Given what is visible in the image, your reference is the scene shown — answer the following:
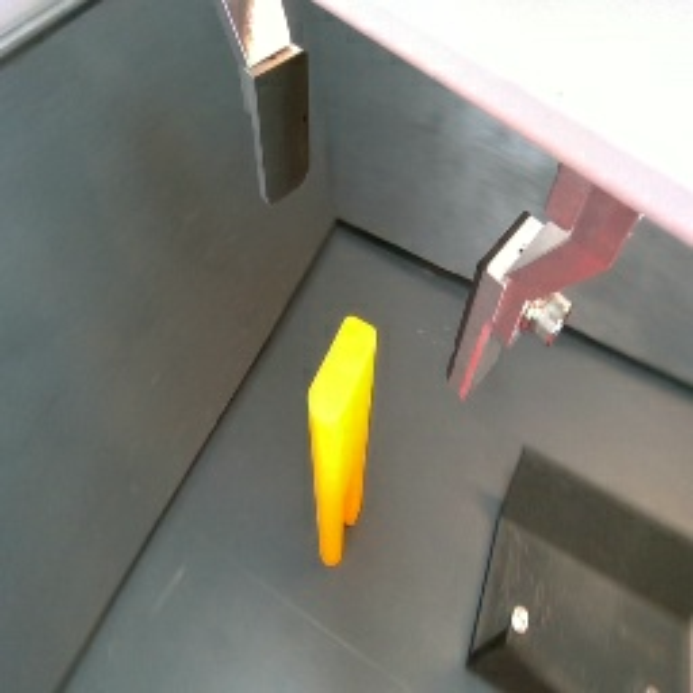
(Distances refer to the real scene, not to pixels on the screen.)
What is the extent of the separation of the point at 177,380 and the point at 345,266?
0.176 metres

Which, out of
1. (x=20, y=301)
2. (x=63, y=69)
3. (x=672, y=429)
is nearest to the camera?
(x=20, y=301)

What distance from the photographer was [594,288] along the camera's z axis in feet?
1.155

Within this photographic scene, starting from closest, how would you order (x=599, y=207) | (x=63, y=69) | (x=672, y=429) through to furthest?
(x=599, y=207)
(x=63, y=69)
(x=672, y=429)

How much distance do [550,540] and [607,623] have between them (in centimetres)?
4.6

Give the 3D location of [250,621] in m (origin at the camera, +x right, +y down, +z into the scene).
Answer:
(-0.056, 0.129, 0.267)

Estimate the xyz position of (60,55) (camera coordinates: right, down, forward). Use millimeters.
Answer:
(-175, -139, 265)

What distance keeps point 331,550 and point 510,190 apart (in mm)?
271

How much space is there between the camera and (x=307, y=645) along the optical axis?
0.858 feet

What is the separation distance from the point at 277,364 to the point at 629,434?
0.926 feet

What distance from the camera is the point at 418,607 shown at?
0.272m

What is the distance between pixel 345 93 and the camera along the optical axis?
0.409m

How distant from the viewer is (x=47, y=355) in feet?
0.820

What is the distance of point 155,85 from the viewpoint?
30.4cm

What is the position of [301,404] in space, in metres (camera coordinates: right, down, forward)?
(-0.029, 0.033, 0.337)

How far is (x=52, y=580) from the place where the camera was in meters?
0.244

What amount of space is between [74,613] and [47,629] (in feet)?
0.044

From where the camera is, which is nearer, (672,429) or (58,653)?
(58,653)

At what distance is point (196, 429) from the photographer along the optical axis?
12.16 inches

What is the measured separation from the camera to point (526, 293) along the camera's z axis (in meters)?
0.102

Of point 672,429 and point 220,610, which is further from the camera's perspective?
point 672,429

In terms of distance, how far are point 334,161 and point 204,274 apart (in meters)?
0.168
